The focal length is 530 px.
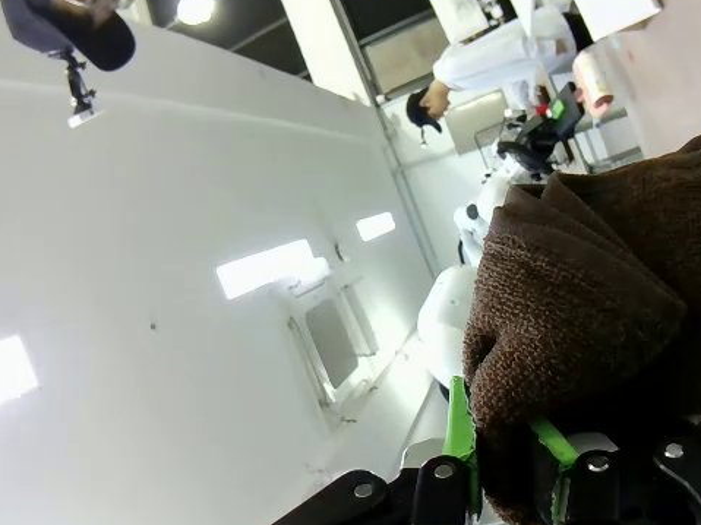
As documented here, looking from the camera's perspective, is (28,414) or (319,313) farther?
(319,313)

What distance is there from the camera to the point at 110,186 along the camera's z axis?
216.1cm

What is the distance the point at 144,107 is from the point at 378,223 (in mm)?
2982

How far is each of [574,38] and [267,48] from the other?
524.6 centimetres

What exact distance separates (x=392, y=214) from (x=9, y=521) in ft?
16.21

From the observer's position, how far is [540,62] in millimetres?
2258

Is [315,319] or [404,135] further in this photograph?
[404,135]

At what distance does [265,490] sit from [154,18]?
6989 mm

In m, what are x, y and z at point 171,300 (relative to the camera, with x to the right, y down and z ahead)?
(-0.797, 0.170, 2.293)

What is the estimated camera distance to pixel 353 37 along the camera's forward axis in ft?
21.79

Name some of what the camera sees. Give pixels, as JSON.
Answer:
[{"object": "brown towel", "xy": [660, 280]}]

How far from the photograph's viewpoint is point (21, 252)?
1635 mm

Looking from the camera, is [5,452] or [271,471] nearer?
[5,452]

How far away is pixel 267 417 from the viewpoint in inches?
101.43

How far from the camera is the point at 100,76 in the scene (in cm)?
229.5

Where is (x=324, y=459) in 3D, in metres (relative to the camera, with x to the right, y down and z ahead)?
(-0.158, 1.102, 2.848)

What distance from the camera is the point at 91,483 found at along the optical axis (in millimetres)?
1555

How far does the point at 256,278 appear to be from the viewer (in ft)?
9.69
